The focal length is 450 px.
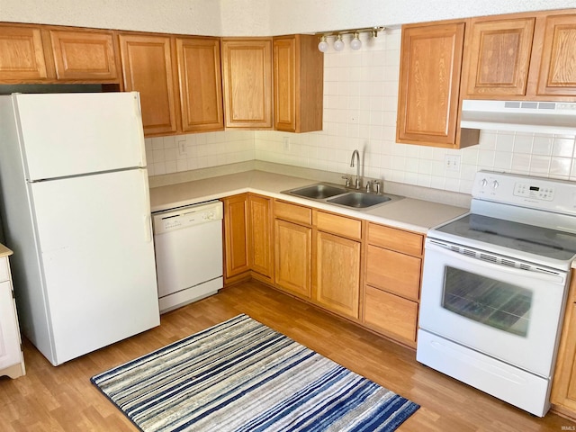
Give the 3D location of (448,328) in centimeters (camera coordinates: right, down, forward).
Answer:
(94, 66, 264)

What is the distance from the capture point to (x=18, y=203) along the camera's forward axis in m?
2.70

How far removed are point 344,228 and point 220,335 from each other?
3.84 ft

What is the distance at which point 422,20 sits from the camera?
2680mm

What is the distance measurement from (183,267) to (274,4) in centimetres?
216

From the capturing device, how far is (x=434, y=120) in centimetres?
279

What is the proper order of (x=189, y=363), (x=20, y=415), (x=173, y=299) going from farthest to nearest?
(x=173, y=299), (x=189, y=363), (x=20, y=415)

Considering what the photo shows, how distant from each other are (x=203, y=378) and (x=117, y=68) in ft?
7.02

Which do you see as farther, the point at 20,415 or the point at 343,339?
the point at 343,339

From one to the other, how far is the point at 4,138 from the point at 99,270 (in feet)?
3.11

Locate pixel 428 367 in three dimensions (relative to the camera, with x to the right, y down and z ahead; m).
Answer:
(0.89, 0.96, 2.84)

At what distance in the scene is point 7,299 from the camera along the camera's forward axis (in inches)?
105

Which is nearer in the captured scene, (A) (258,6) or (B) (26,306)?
(B) (26,306)

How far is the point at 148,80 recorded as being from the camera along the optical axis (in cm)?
329

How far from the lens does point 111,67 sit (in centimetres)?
306

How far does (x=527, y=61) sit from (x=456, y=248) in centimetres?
105

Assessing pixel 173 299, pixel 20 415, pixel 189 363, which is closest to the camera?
pixel 20 415

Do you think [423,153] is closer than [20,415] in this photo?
No

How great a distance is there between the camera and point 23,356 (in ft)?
9.56

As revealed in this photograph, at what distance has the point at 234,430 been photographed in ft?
7.66

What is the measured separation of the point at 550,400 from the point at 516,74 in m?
1.74

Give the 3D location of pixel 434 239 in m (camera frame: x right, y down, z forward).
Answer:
(0.85, 0.14, 2.62)

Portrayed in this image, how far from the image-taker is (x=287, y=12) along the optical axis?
3.40m
